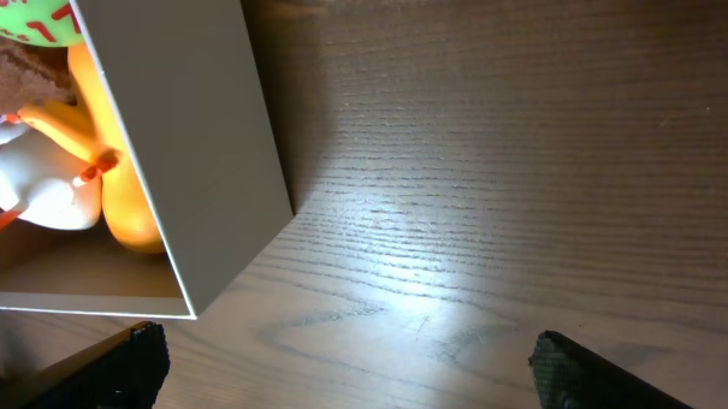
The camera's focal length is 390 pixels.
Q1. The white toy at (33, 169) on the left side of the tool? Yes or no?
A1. yes

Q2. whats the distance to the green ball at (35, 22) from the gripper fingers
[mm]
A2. about 160 mm

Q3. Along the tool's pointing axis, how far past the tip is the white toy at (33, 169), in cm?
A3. about 10.9 cm

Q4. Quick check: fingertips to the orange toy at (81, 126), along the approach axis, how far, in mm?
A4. about 113 mm

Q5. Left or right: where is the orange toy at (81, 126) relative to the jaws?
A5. left

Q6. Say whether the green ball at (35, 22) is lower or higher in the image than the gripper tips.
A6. higher

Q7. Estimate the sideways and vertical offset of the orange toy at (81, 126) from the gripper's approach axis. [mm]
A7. 128 mm to the left and 33 mm up

